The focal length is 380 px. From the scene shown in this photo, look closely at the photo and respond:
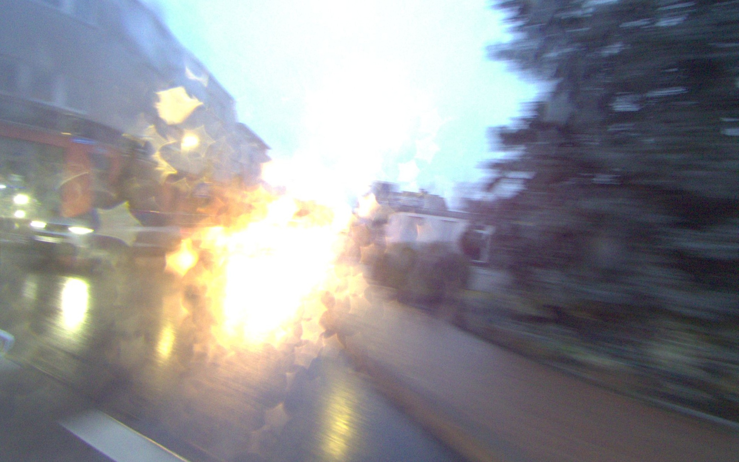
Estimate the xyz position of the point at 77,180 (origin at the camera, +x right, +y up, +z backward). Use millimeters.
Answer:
(-12287, 2458, -15919)

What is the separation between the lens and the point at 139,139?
17.5 m

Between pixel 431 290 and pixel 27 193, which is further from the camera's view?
pixel 27 193

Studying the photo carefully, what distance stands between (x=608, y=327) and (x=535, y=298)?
1173mm

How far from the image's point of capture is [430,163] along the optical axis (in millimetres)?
12753

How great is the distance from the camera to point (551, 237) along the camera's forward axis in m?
6.34

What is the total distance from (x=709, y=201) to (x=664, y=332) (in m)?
2.11

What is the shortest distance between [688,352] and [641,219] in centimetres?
180

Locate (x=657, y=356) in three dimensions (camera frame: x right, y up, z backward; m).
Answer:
(3.99, -1.55, -5.30)

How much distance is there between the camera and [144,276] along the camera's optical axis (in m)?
8.55

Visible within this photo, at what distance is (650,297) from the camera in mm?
5730

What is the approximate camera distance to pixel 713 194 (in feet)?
15.7

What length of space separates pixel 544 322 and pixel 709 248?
10.1 feet

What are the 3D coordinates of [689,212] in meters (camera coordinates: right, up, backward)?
(5.66, 0.49, -6.74)

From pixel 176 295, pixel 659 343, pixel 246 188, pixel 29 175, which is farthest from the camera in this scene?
pixel 246 188

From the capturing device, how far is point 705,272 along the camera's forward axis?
598 cm

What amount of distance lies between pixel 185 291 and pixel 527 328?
1866 centimetres

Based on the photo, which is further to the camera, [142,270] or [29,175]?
[29,175]

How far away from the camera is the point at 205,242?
2038 cm

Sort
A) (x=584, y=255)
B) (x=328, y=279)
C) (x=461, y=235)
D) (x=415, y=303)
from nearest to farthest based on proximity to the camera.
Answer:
1. (x=584, y=255)
2. (x=415, y=303)
3. (x=328, y=279)
4. (x=461, y=235)

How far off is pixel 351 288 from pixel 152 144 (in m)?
16.7

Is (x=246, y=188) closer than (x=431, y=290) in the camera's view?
No

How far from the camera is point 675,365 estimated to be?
4.82 m
